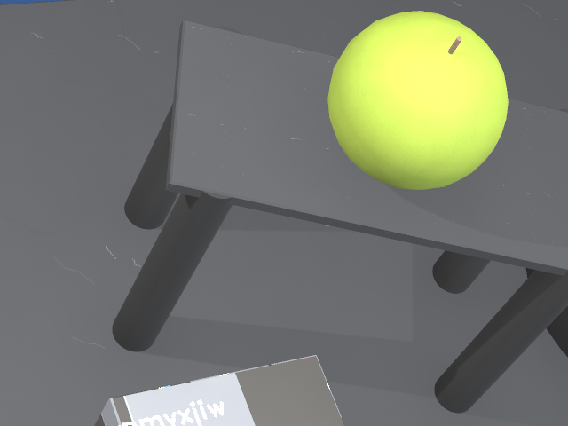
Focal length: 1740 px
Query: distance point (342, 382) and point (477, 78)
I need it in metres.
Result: 0.235
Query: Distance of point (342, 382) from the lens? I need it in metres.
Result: 0.953
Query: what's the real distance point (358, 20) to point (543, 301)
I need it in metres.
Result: 0.296
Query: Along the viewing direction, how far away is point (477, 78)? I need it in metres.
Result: 0.784
